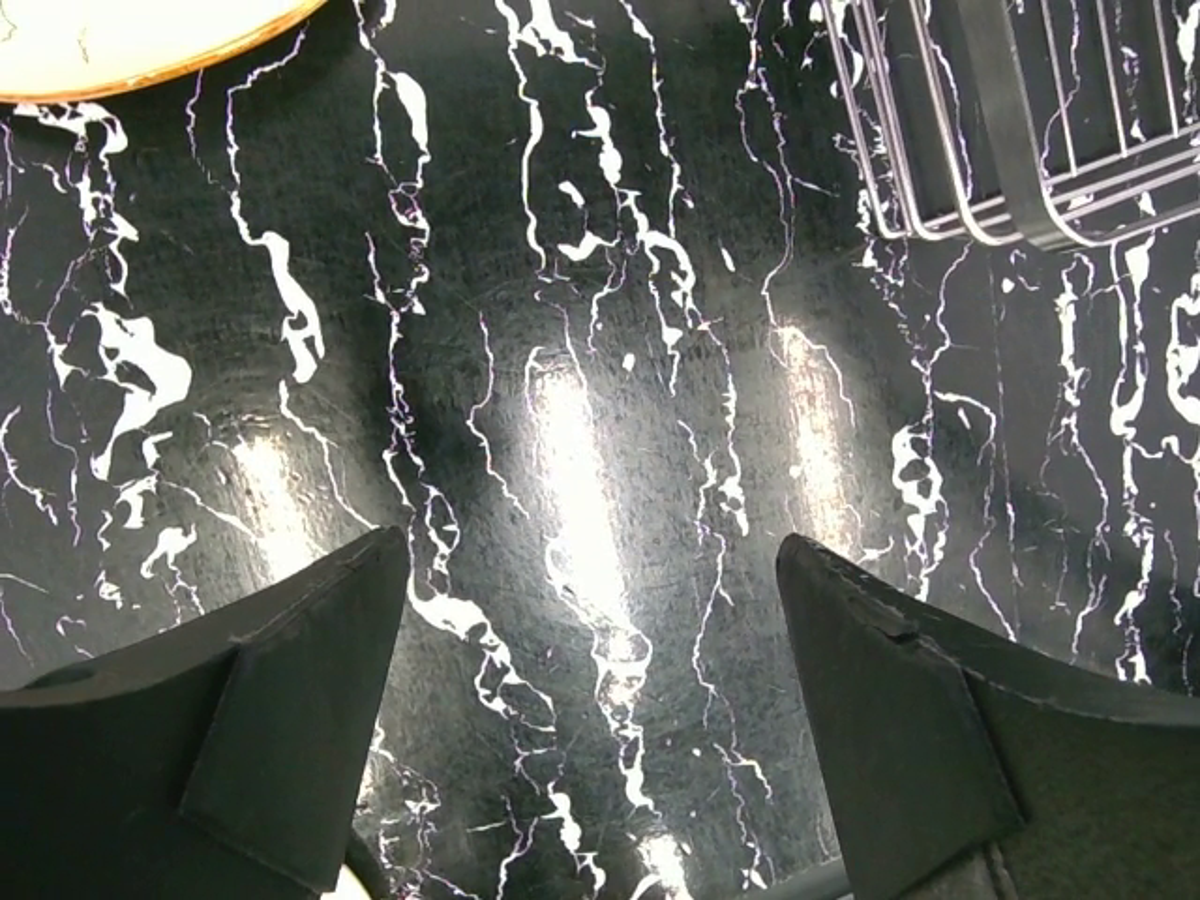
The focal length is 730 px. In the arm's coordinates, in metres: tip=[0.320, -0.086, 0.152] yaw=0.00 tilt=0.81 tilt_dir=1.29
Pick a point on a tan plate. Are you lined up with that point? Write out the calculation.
Tan plate: at (68, 47)
Going straight down, the gripper lands at: (496, 471)
Error right in the picture ≈ -0.131 m
Error up in the picture ≈ 0.132 m
Picture right, in the arm's axes = (cos(yaw), sin(yaw)) = (cos(0.00), sin(0.00)) = (1.000, 0.000)
Picture up, in the arm's axes = (-sin(yaw), cos(yaw)) = (0.000, 1.000)
Move = error right * picture right + error up * picture up = -0.131 * (1.000, 0.000) + 0.132 * (0.000, 1.000) = (-0.131, 0.132) m
Target = tip + move = (0.320, -0.086) + (-0.131, 0.132) = (0.189, 0.046) m
Length of the move = sqrt((-0.131)^2 + 0.132^2) = 0.186 m
Lined up (within 0.02 m)? 0.186 >= 0.02, so no
